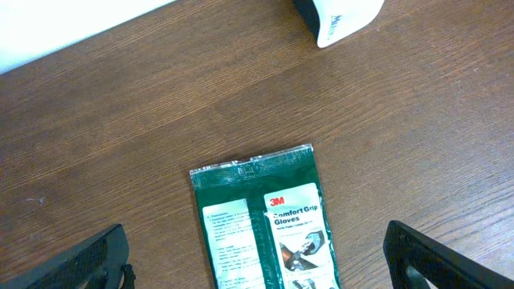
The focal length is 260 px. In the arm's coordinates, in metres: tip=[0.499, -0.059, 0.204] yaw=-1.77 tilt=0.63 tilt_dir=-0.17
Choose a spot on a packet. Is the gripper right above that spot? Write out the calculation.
Packet: at (259, 193)
Spot straight below the gripper: (260, 206)
Gap right in the image ≈ -0.001 m
Gap up in the image ≈ 0.013 m
Image right, in the arm's axes = (cos(yaw), sin(yaw)) = (cos(-1.77), sin(-1.77)) = (-0.198, -0.980)
Image up, in the arm's axes = (-sin(yaw), cos(yaw)) = (0.980, -0.198)
Move = gap right × image right + gap up × image up = -0.001 × (-0.198, -0.980) + 0.013 × (0.980, -0.198) = (0.013, -0.002) m
Goal = tip + move = (0.499, -0.059) + (0.013, -0.002) = (0.512, -0.061) m
Length of the move = √(0.013² + (-0.002)²) = 0.013 m
Lined up (within 0.02 m)? 0.013 < 0.02, so yes
